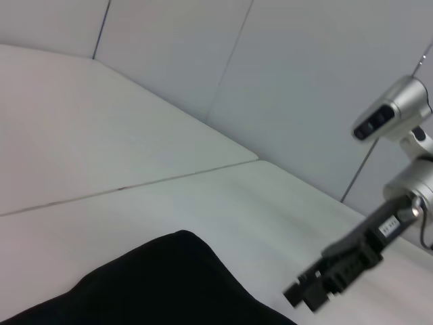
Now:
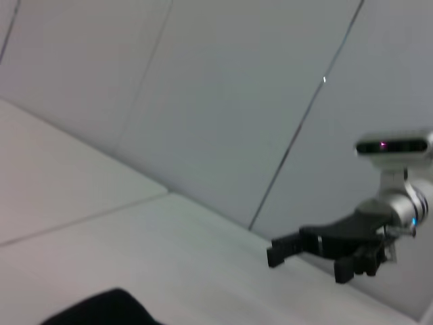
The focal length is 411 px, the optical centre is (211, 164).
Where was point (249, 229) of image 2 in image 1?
[341, 201]
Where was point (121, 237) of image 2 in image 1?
[216, 195]
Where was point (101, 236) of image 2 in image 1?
[199, 191]
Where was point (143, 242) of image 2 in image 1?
[236, 201]
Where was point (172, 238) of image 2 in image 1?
[264, 201]
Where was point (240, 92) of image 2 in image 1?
[340, 57]
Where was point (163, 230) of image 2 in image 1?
[255, 193]
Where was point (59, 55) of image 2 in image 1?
[159, 24]
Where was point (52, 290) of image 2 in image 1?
[158, 231]
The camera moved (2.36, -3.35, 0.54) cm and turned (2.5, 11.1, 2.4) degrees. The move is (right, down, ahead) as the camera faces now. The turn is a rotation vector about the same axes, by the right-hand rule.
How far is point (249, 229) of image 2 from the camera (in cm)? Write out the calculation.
Same point in image 1: (341, 201)
Lens distortion: small
Without the rotation = (341, 201) rotated by (-2.5, -11.1, -2.4) degrees = (260, 214)
Shift in y = 214 - 229 = -15 px
Pixels from centre = 214 - 164 = 50 px
Depth = (focal length * move down - pixels from centre * move ahead) / shift = (411 * (-3.35) - 50 * 0.54) / (-15) = (-1376.85 - 27) / (-15) = -1403.85 / (-15) = 93.6 cm
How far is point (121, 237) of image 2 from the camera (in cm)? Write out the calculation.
Same point in image 1: (216, 195)
Lens distortion: small
Without the rotation = (216, 195) rotated by (-2.5, -11.1, -2.4) degrees = (137, 215)
Shift in y = 215 - 237 = -22 px
Pixels from centre = 215 - 164 = 51 px
Depth = (focal length * move down - pixels from centre * move ahead) / shift = (411 * (-3.35) - 51 * 0.54) / (-22) = (-1376.85 - 27.54) / (-22) = -1404.39 / (-22) = 63.8 cm
